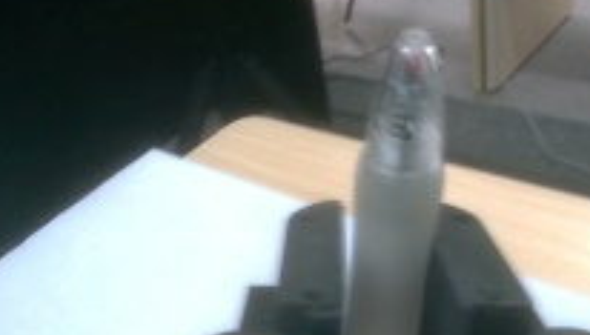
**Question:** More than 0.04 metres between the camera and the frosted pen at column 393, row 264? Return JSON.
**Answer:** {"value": true}

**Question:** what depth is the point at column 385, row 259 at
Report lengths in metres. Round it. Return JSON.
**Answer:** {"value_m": 0.09}

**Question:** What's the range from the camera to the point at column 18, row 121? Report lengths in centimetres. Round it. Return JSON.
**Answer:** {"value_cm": 115}

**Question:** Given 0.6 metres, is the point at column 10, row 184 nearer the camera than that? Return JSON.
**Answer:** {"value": false}

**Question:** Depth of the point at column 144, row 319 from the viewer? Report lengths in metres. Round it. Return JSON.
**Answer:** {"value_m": 0.35}

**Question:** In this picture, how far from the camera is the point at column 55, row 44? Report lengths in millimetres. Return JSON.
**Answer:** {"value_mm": 1181}

